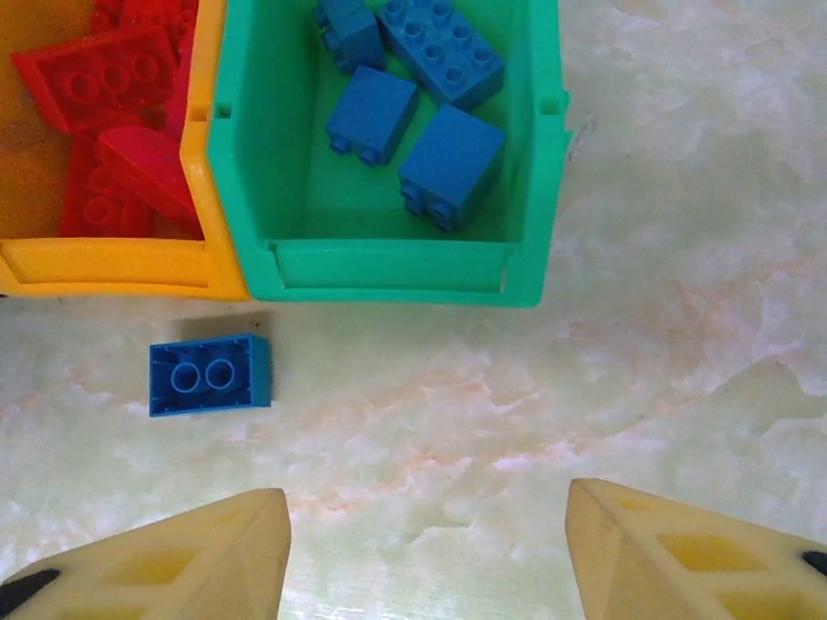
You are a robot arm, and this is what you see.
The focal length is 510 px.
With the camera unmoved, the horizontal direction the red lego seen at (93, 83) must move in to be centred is right.
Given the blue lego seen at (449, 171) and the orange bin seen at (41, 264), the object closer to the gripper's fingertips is the blue lego.
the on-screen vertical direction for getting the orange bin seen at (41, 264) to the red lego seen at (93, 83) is up
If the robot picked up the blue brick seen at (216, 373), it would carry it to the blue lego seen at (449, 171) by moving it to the right in the frame.
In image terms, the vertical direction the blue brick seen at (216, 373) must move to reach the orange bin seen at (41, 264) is up.
